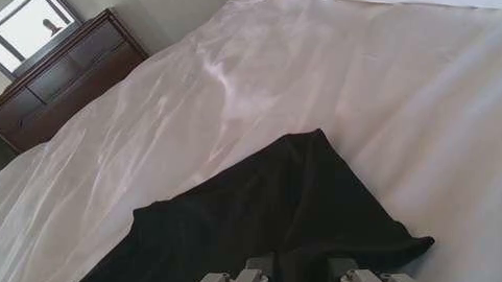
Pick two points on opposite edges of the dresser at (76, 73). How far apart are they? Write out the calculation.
Physical size ≈ 111.2 cm
Opposite edges: (0, 137), (127, 31)
Size in pixels = sqrt((127 - 0)^2 + (137 - 31)^2) = 165 px
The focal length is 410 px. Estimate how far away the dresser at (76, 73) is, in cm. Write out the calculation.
Depth = focal length * physical size / size in pixels = 410 * 111.2 / 165 = 276.3 cm
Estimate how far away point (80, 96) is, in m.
2.785
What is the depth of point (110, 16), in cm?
266.1
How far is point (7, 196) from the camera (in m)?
1.081
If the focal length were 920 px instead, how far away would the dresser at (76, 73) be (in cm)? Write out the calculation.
Depth = focal length * physical size / size in pixels = 920 * 111.2 / 165 = 620.0 cm
